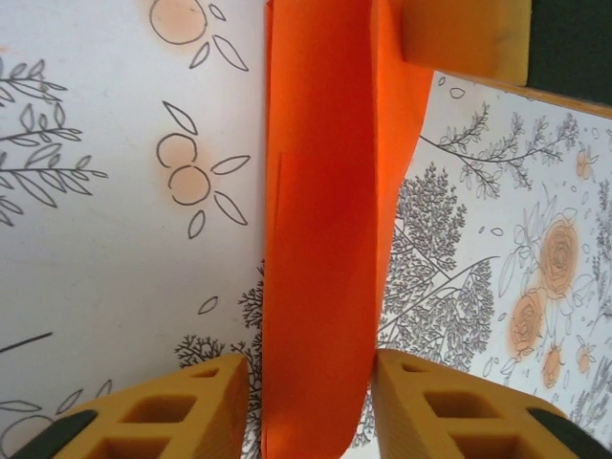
**Question:** How far should you strafe to line up with the thin bright orange paper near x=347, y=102?
**Answer:** 0.4 inches to the right.

**Question:** Depth reading at the thin bright orange paper?
**Answer:** Approximately 3.7 inches.

